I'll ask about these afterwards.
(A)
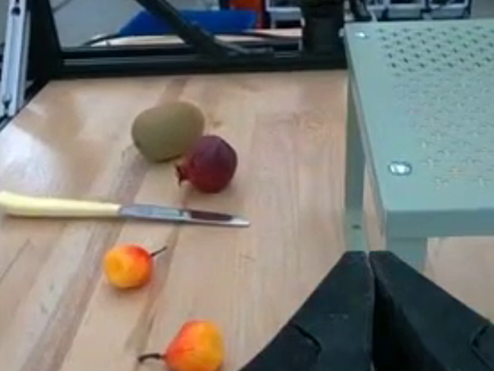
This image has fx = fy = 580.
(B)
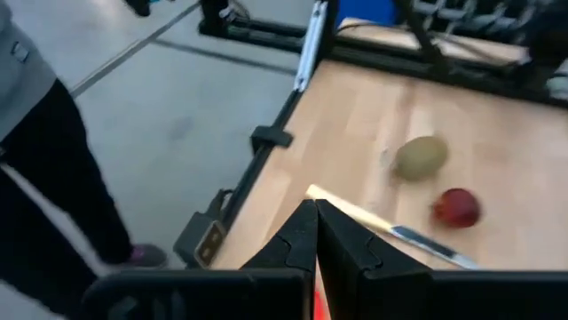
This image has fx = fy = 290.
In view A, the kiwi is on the left.
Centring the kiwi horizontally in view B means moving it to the left.
